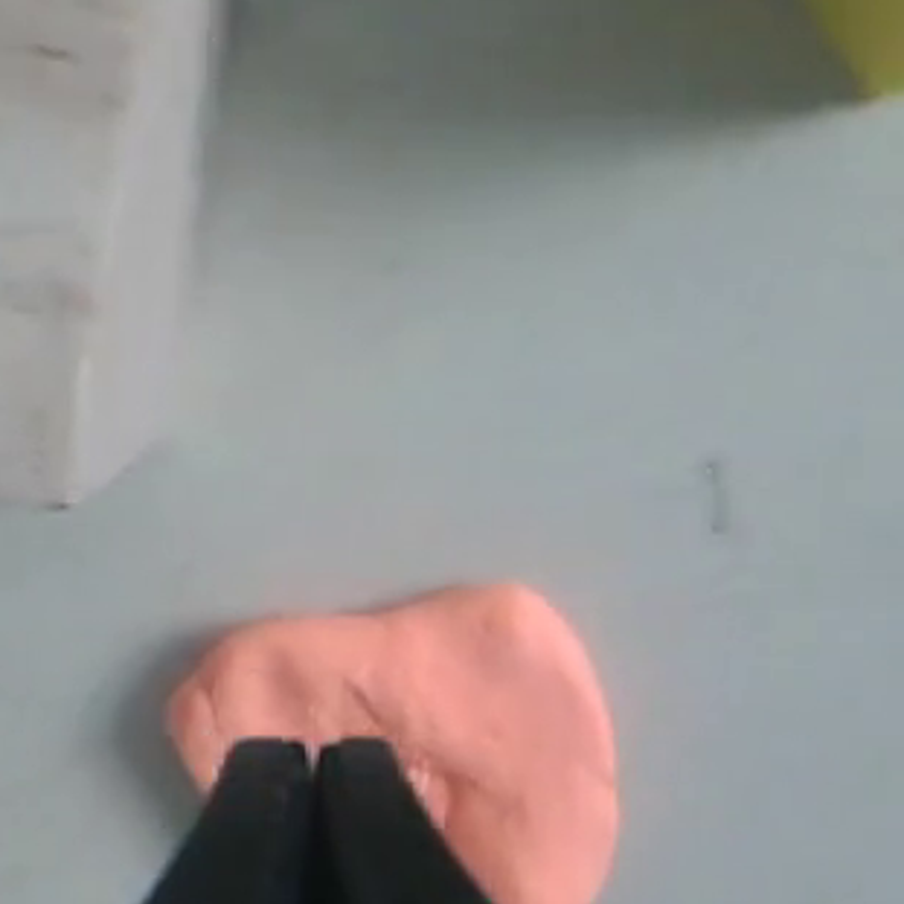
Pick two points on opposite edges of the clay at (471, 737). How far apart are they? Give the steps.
Actual size ≈ 5.8 cm
Edge pixels: (241, 630), (615, 804)
Apparent size = √((615 − 241)² + (804 − 630)²) = 412 px
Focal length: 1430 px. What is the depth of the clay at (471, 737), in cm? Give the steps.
Distance = focal length × actual size ÷ apparent size = 1430 × 5.8 ÷ 412 = 20.1 cm
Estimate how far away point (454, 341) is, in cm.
20.1
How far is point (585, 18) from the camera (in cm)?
19.0
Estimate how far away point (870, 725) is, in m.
0.205
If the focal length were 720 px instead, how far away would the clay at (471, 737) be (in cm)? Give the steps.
Distance = focal length × actual size ÷ apparent size = 720 × 5.8 ÷ 412 = 10.1 cm
